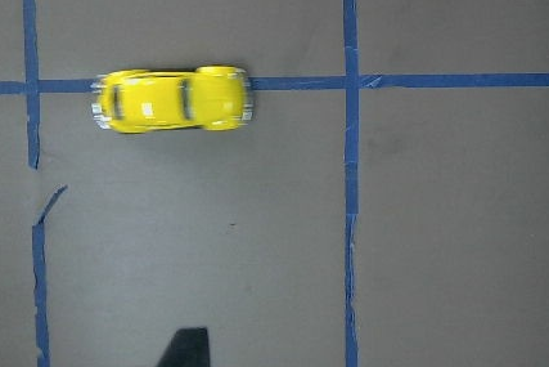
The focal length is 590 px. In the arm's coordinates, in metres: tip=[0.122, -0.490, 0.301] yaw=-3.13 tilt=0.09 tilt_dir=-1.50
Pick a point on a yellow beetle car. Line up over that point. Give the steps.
Yellow beetle car: at (210, 98)
Going straight down, the gripper lands at: (363, 193)
Error right in the picture: about -0.110 m
Error up in the picture: about 0.075 m
Picture right, in the arm's axes = (cos(yaw), sin(yaw)) = (cos(-3.13), sin(-3.13)) = (-1.000, -0.012)
Picture up, in the arm's axes = (-sin(yaw), cos(yaw)) = (0.012, -1.000)
Move = error right * picture right + error up * picture up = -0.110 * (-1.000, -0.012) + 0.075 * (0.012, -1.000) = (0.111, -0.074) m
New position = tip + move = (0.122, -0.490) + (0.111, -0.074) = (0.233, -0.564) m
Length of the move = sqrt(0.111^2 + (-0.074)^2) = 0.133 m
Already lined up (within 0.02 m)? 0.133 >= 0.02, so no
